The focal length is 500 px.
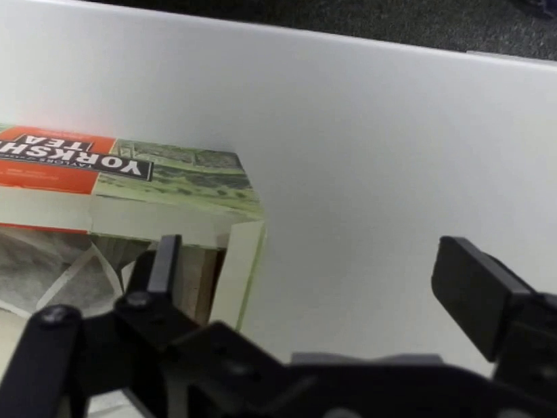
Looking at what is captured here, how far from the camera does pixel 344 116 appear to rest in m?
0.357

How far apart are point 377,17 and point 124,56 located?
1047mm

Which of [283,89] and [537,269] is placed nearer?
[283,89]

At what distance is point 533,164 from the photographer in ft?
1.319

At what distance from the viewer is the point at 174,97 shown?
33.0cm

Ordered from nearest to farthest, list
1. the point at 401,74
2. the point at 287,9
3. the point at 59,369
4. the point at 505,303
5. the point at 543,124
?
1. the point at 59,369
2. the point at 505,303
3. the point at 401,74
4. the point at 543,124
5. the point at 287,9

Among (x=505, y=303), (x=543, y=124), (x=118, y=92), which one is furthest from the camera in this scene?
(x=543, y=124)

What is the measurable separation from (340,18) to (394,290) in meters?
0.950

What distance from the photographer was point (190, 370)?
9.0cm

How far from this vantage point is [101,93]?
0.320m

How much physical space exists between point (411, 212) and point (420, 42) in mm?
1008

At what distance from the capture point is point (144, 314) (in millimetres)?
109

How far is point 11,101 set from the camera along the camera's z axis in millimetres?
311

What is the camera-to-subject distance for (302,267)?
1.321ft

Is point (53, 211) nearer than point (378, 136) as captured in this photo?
Yes

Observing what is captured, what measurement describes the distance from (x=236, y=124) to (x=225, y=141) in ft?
0.049

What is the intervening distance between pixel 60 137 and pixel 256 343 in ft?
0.767

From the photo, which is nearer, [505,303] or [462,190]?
[505,303]

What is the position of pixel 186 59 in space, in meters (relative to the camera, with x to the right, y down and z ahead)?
(-0.061, -0.099, 0.322)

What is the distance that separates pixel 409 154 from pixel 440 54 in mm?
72

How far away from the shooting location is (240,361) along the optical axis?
0.090 metres

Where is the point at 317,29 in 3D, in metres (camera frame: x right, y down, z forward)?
(0.092, -0.438, 1.215)

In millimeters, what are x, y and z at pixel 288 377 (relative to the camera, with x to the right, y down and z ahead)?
(2, 30, 88)
